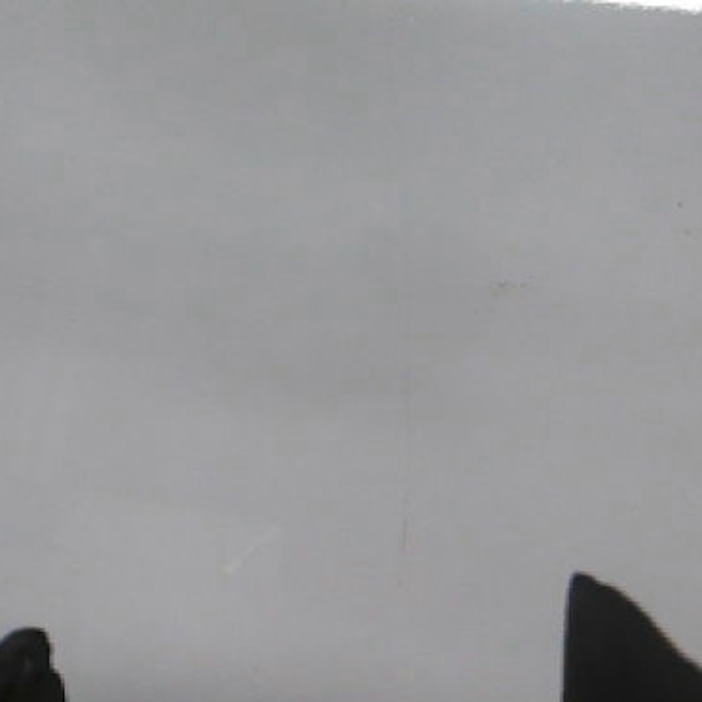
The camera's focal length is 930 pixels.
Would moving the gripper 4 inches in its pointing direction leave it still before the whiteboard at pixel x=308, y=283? Yes
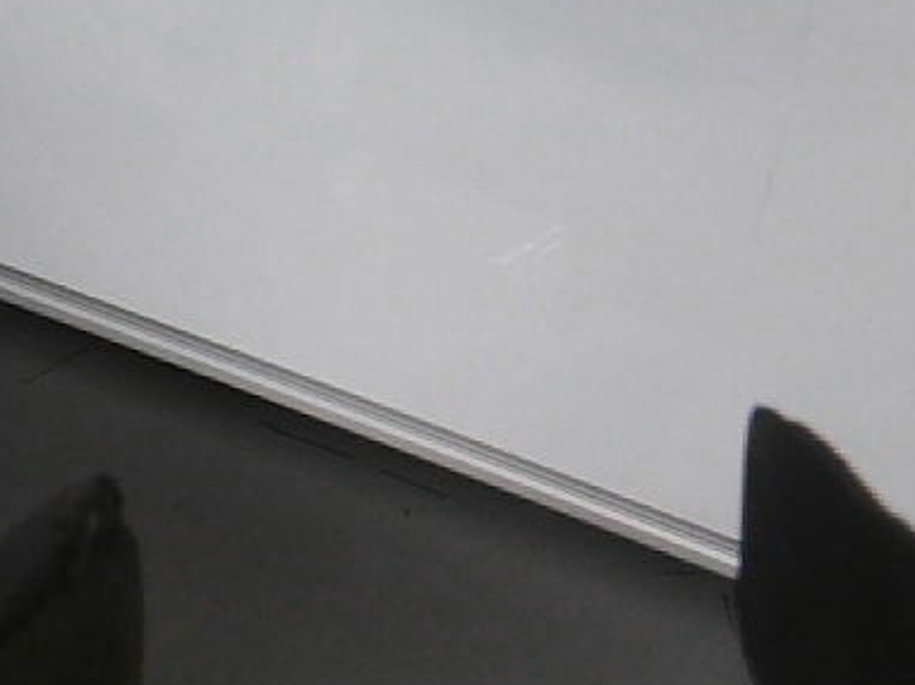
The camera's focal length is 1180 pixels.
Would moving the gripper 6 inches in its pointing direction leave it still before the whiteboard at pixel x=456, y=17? Yes
